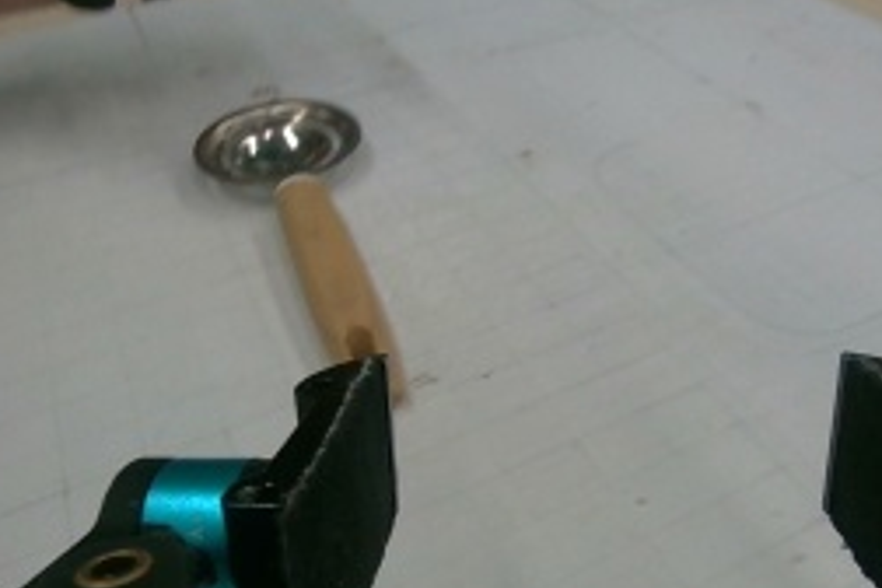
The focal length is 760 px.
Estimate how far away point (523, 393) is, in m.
0.248
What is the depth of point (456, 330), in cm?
27.0
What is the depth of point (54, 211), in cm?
33.2
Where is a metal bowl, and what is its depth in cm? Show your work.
Pixel: (281, 138)
Endpoints: (201, 140), (358, 140)
Size in pixels = 358 - 201 = 157 px
Real size ≈ 7.4 cm
Depth = focal length * real size / size in pixels = 760 * 7.4 / 157 = 35.8 cm
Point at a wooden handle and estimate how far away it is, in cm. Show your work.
Pixel: (341, 299)
Endpoints: (310, 302), (369, 279)
Size in pixels = sqrt((369 - 310)^2 + (302 - 279)^2) = 63 px
Real size ≈ 2.2 cm
Depth = focal length * real size / size in pixels = 760 * 2.2 / 63 = 26.5 cm
